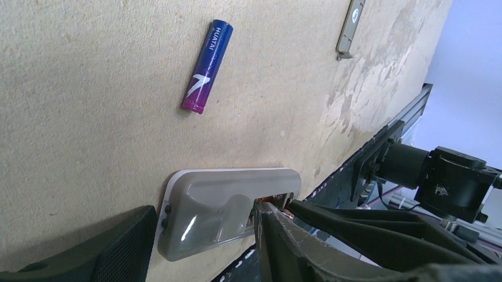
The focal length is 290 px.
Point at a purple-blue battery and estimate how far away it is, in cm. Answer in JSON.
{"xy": [220, 32], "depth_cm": 13.1}
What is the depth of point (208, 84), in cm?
13.5
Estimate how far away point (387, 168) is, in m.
0.44
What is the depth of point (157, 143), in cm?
13.7
